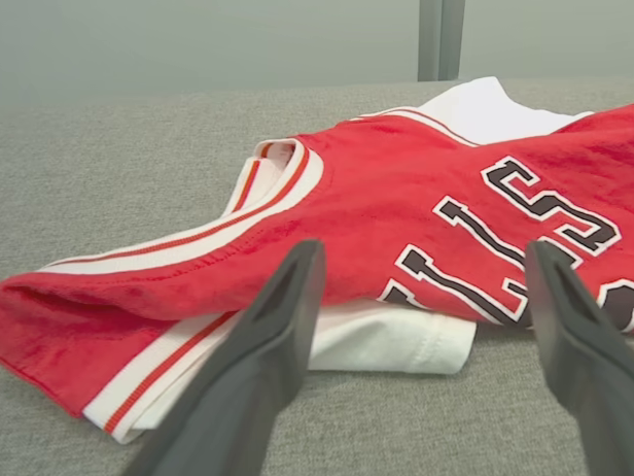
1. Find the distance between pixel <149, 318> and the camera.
The depth is 20.5 cm.
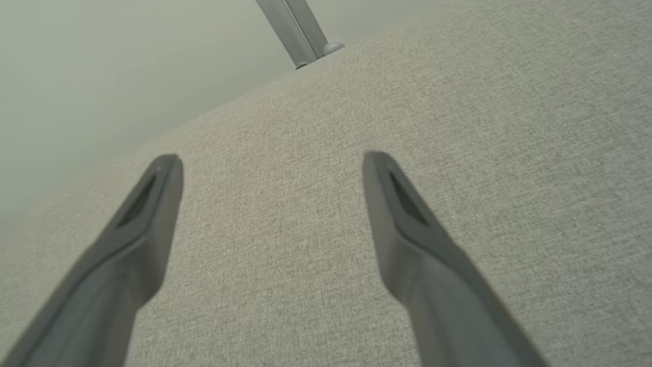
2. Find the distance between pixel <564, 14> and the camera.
The depth is 33.1 cm.
